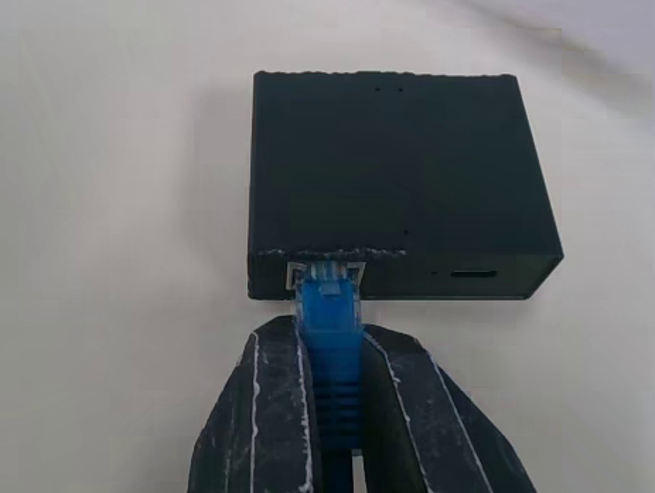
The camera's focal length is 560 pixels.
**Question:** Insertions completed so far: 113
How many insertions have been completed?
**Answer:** 113 insertions have been completed so far.

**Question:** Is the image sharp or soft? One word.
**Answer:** Soft

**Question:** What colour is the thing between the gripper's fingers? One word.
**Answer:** Blue

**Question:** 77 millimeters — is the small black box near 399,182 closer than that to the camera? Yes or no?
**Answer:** no

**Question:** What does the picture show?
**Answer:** A robot gripper holds a blue cable connector at a port on a dark box lying on a pale surface.

